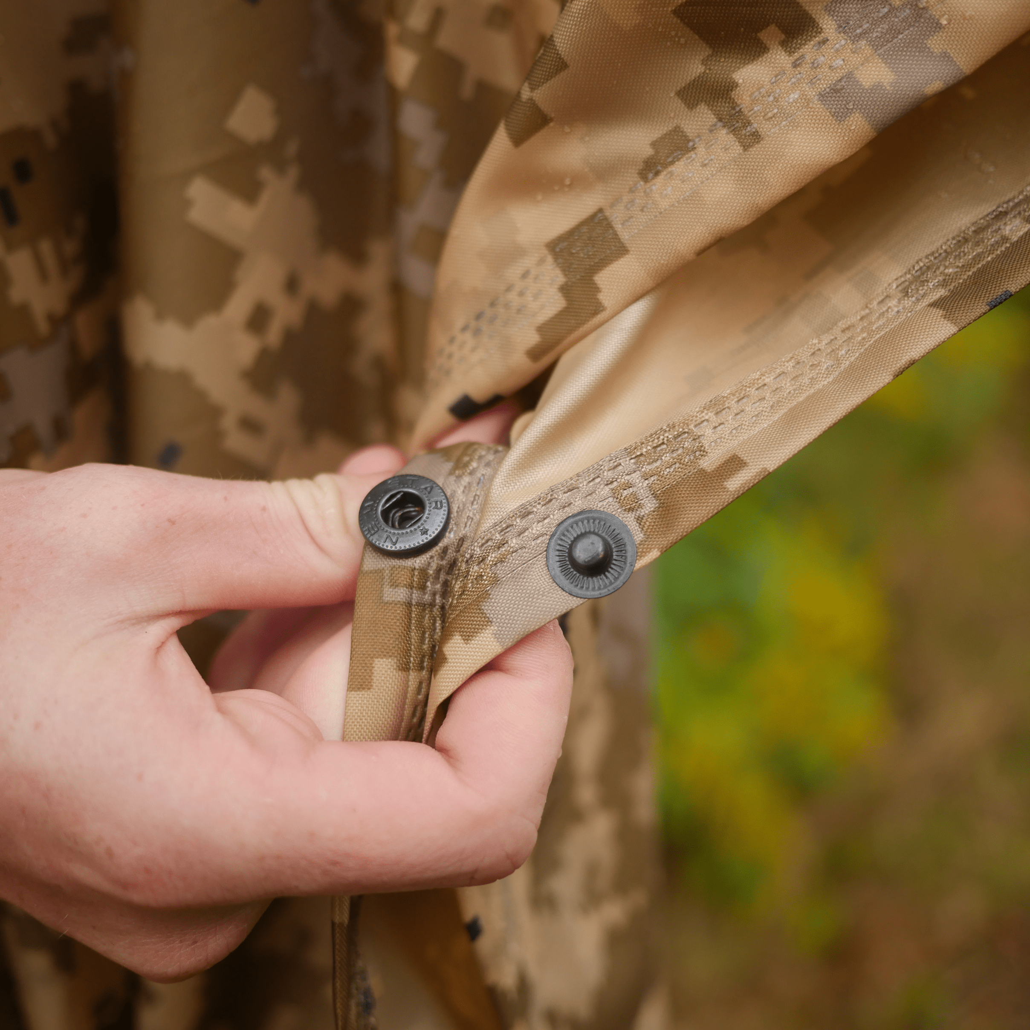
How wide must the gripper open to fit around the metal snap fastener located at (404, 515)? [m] 0.015
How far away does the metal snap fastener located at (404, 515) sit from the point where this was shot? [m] 0.155
